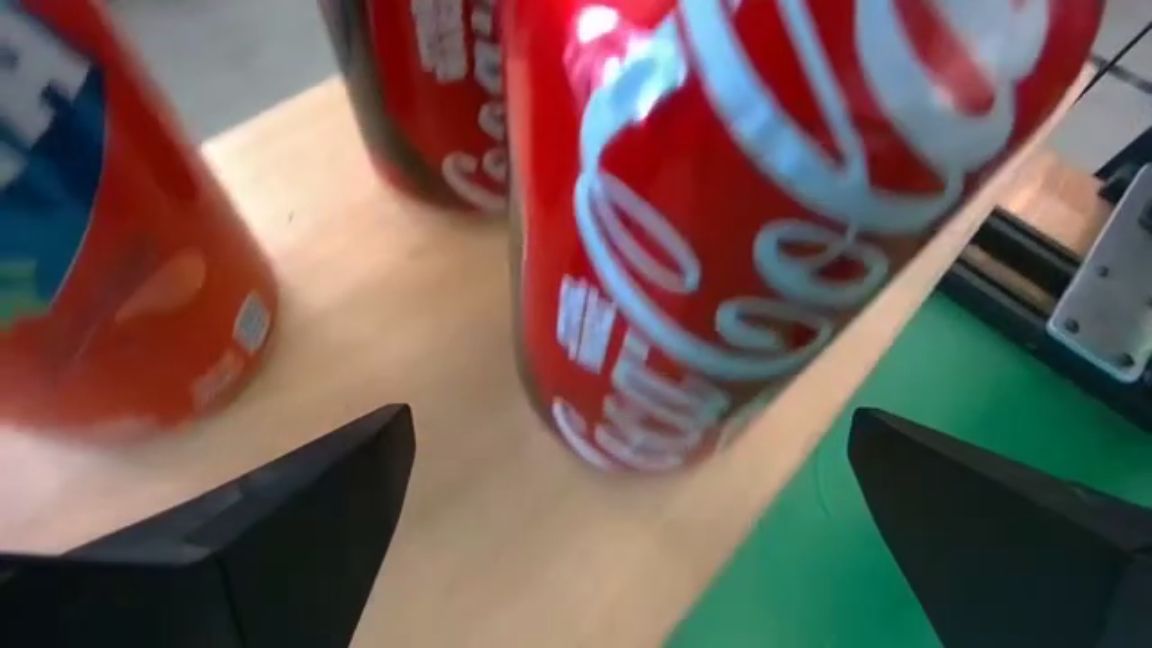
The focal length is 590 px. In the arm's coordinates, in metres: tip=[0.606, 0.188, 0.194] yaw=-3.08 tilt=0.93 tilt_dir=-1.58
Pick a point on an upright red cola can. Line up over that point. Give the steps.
Upright red cola can: pixel (756, 216)
Where the gripper would land: (635, 431)
Error right in the image ≈ 0.005 m
Error up in the image ≈ 0.004 m
Image right, in the arm's axes = (cos(yaw), sin(yaw)) = (cos(-3.08), sin(-3.08)) = (-0.998, -0.062)
Image up, in the arm's axes = (-sin(yaw), cos(yaw)) = (0.062, -0.998)
Move = error right · image right + error up · image up = 0.005 · (-0.998, -0.062) + 0.004 · (0.062, -0.998) = (-0.005, -0.004) m
New position = tip + move = (0.606, 0.188) + (-0.005, -0.004) = (0.601, 0.184) m
Distance to move = √((-0.005)² + (-0.004)²) = 0.006 m
Already lined up (within 0.02 m)? 0.006 < 0.02, so yes
